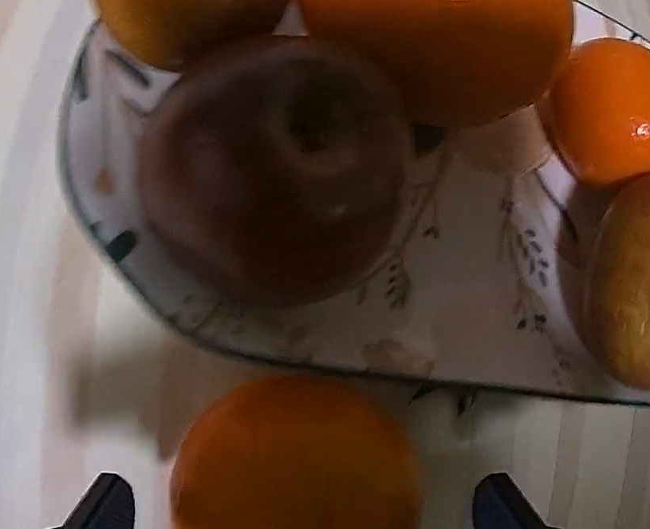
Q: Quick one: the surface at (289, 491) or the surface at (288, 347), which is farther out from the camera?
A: the surface at (288, 347)
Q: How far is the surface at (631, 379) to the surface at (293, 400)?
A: 96 mm
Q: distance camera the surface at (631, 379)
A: 118 mm
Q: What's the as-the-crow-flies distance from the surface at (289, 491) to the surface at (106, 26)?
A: 122 mm
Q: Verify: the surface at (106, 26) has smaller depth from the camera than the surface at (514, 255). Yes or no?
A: yes
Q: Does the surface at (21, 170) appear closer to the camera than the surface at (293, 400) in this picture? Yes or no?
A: no
